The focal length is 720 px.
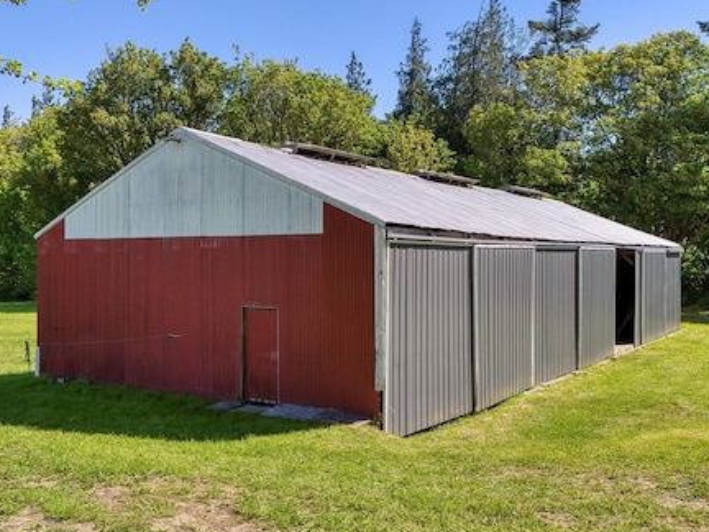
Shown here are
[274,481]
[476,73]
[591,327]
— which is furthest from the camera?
[476,73]

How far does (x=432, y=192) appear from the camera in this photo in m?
17.1

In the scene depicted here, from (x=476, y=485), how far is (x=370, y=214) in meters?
4.38

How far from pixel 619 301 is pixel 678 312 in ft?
11.7

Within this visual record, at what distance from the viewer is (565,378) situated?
1611 centimetres

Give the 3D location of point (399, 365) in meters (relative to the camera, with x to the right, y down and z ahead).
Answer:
(0.67, 1.48, 10.85)

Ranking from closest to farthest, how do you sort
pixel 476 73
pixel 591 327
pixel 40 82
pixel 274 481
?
pixel 40 82 → pixel 274 481 → pixel 591 327 → pixel 476 73

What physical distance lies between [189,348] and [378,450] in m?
5.27

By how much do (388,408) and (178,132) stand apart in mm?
6621

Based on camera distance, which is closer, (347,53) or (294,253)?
(294,253)

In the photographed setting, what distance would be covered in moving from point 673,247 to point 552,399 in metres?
14.8

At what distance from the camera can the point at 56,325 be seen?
612 inches

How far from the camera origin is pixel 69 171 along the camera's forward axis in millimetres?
40251

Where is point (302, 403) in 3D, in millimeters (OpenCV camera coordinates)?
(-859, 2261, 11937)

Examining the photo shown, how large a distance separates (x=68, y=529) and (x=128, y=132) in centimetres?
3305

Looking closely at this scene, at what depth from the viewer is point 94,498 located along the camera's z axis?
6979mm

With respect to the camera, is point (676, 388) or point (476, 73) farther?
point (476, 73)

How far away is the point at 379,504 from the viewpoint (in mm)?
7001

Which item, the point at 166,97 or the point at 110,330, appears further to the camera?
the point at 166,97

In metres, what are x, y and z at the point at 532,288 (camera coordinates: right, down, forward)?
(3.60, 0.44, 14.68)

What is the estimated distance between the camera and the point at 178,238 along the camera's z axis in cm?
1364

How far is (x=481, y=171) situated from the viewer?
42925 mm

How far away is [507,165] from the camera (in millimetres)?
41518
